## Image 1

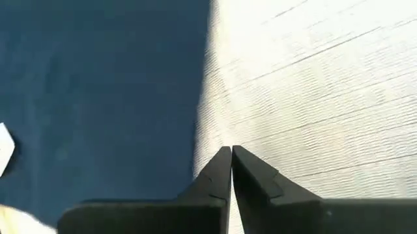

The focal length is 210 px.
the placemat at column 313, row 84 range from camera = 4.0 inches
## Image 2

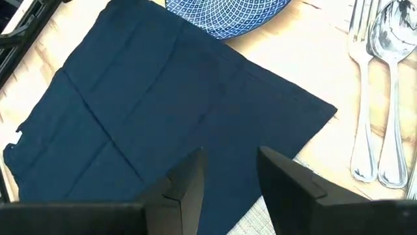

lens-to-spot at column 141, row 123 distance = 12.8 inches
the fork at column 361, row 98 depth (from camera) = 8.5 inches
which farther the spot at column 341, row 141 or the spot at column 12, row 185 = the spot at column 12, row 185
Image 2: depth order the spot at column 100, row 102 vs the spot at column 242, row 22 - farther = the spot at column 100, row 102
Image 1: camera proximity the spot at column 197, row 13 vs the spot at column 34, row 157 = the spot at column 197, row 13
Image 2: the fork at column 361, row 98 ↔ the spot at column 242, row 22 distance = 6.6 inches
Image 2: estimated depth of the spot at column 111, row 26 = 16.1 inches
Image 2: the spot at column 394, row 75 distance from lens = 8.1 inches
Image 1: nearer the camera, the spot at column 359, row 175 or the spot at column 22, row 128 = the spot at column 359, row 175
